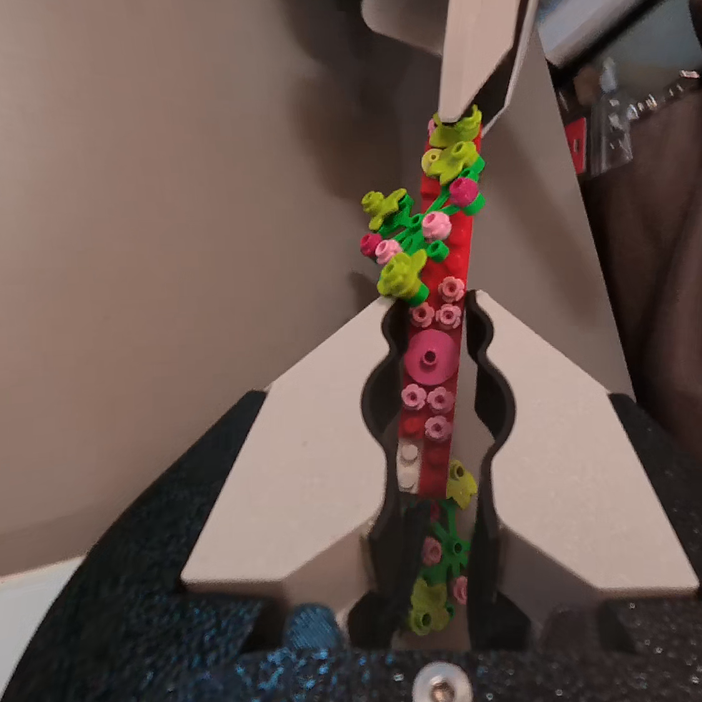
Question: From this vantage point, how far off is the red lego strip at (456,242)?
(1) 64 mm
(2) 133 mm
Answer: 2

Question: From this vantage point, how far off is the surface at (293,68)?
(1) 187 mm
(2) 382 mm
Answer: 1

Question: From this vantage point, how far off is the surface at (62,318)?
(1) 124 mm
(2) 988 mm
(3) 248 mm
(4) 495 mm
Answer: 1

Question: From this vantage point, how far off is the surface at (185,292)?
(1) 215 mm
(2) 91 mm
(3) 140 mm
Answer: 3

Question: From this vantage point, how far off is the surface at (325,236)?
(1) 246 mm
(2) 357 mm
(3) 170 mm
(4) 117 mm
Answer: 3

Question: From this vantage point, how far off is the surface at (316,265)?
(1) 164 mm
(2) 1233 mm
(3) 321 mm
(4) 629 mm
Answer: 1

